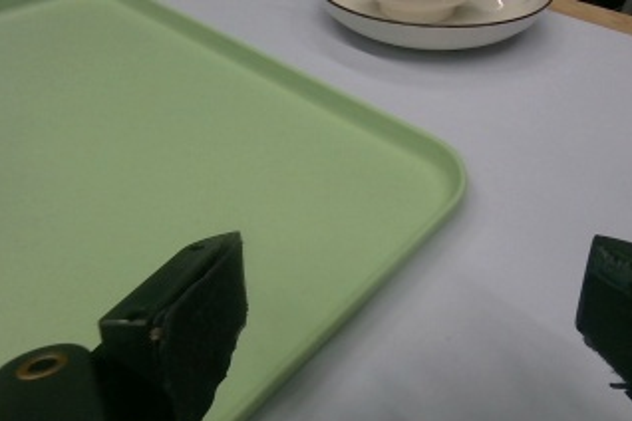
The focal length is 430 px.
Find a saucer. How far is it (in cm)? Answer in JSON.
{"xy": [456, 34], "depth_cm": 27.6}
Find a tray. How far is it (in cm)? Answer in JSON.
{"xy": [142, 140], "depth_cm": 23.1}
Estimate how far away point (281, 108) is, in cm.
25.2
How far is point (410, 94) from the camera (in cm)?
27.2
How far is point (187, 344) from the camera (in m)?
0.07
